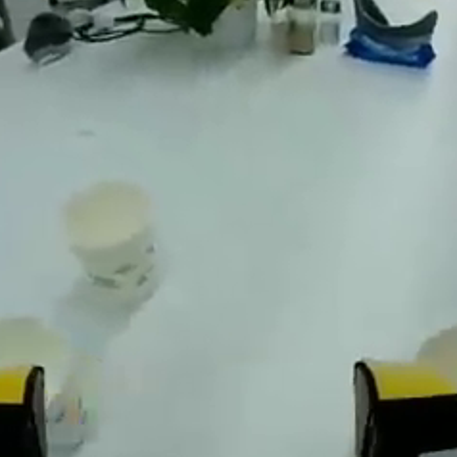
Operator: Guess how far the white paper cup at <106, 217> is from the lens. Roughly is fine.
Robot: The distance between the camera and the white paper cup at <106, 217> comes out to 295 millimetres.
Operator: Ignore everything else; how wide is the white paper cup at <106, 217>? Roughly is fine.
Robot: Edge to edge, the white paper cup at <106, 217> spans 59 millimetres.
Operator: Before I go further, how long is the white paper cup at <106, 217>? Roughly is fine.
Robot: The span of the white paper cup at <106, 217> along its longest direction is 97 millimetres.
